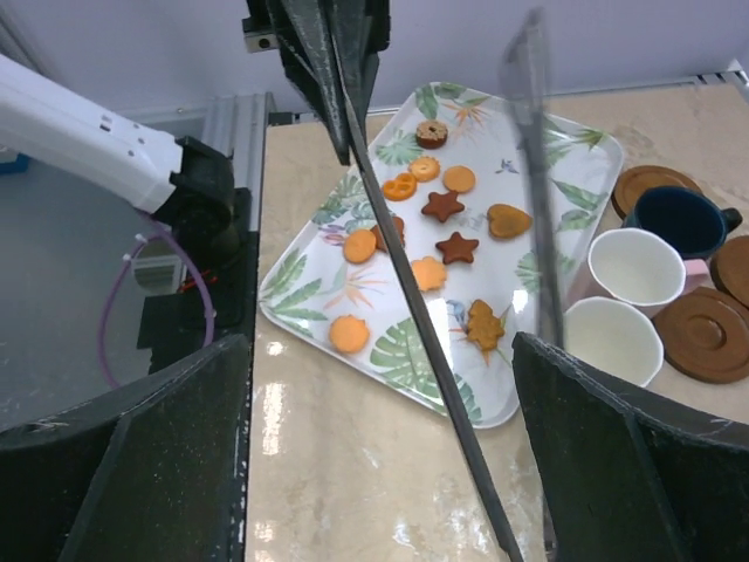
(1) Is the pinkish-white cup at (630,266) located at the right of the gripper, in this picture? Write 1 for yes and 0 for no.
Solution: 1
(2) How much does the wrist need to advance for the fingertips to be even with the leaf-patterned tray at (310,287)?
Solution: 25.8 centimeters more.
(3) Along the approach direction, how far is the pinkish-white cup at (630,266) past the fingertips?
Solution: That'd be 20.8 centimeters.
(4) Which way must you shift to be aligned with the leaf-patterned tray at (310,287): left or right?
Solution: Looks like left.
